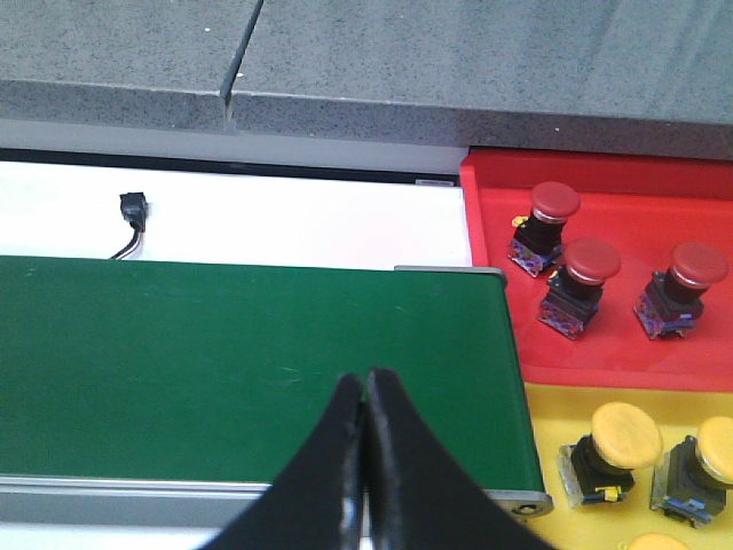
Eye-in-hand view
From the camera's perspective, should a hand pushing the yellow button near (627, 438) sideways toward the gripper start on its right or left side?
right
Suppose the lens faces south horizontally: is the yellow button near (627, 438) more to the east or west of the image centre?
west
